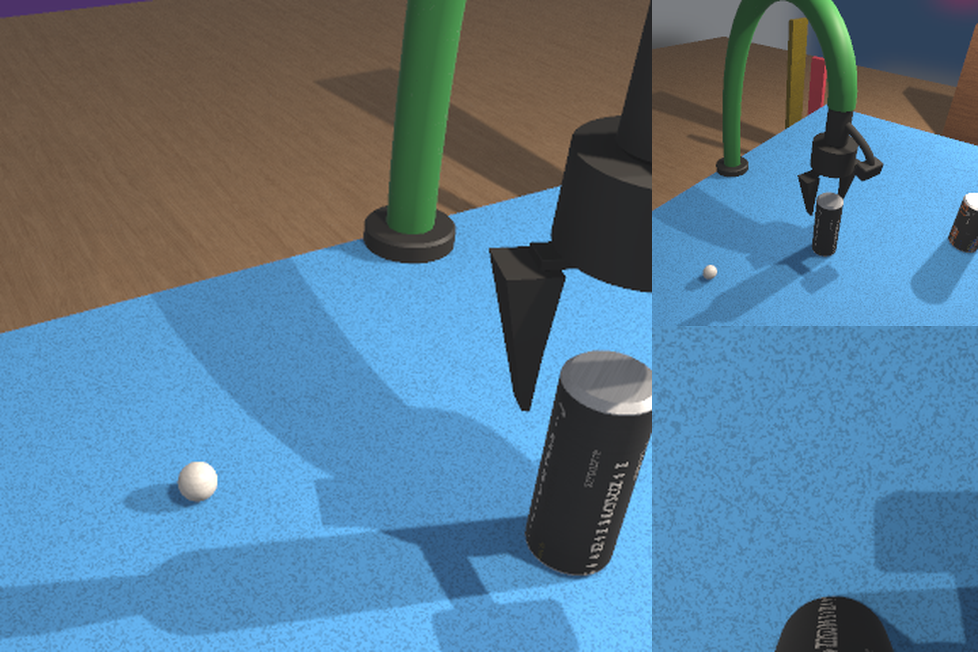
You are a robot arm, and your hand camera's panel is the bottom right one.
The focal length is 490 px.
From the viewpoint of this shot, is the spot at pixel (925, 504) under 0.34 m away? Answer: Yep
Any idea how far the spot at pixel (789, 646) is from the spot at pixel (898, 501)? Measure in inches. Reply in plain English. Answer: The real-world distance between the spot at pixel (789, 646) and the spot at pixel (898, 501) is approximately 3.7 in.
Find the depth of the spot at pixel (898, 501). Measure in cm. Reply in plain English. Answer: Along the camera's viewing axis, the spot at pixel (898, 501) is 23.0 cm out.
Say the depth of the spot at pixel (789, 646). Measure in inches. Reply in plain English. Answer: From the lens, the spot at pixel (789, 646) is about 6.5 in away.
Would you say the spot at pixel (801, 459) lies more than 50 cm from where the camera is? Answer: Nope
